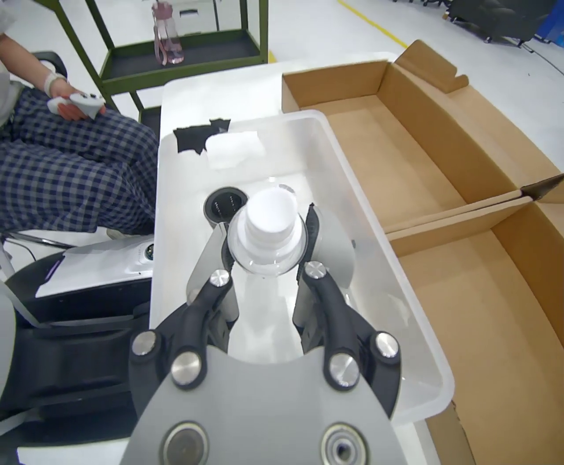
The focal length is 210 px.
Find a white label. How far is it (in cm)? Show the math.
Location: (234, 149)
Opposite edges: (206, 154), (261, 144)
Apparent size = √((261 − 206)² + (154 − 144)²) = 56 px
Real size ≈ 6.9 cm
Distance from the camera = focal length × real size ÷ apparent size = 210 × 6.9 ÷ 56 = 25.9 cm
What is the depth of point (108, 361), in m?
0.48
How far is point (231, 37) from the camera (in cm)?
97.7
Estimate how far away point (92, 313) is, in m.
0.56
